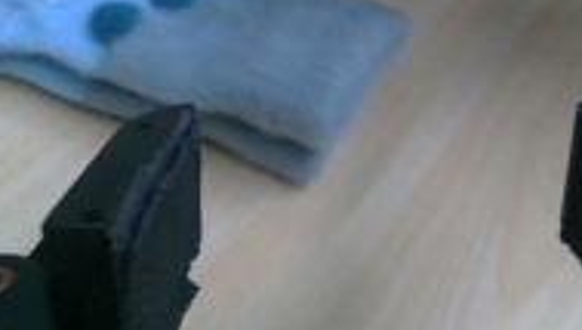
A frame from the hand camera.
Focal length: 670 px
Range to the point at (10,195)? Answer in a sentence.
The point at (10,195) is at a depth of 6.5 in.
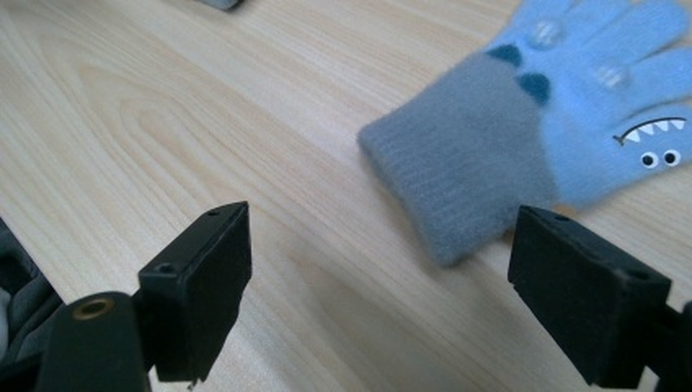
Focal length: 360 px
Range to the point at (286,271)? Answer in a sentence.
The point at (286,271) is at a depth of 4.9 in.
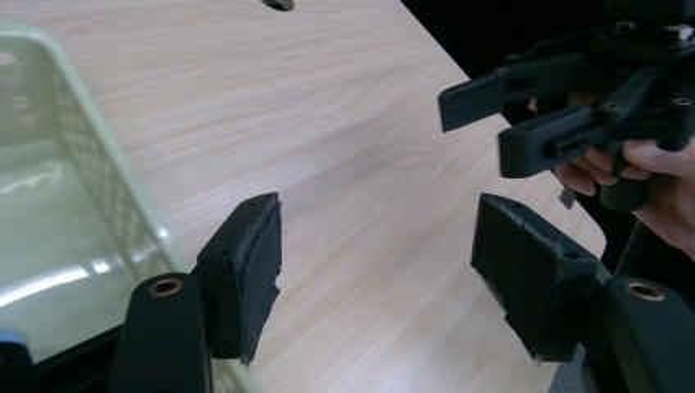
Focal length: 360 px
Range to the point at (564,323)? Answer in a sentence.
The point at (564,323) is at a depth of 2.7 in.
